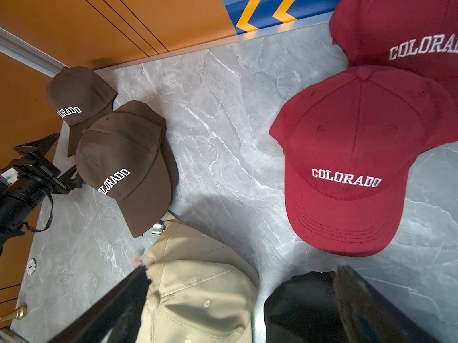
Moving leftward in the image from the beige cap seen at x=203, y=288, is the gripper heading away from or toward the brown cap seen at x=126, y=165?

toward

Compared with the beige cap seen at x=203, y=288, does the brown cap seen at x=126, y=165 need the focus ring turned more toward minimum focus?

no

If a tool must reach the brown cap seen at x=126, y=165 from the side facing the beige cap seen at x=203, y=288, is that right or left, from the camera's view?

right

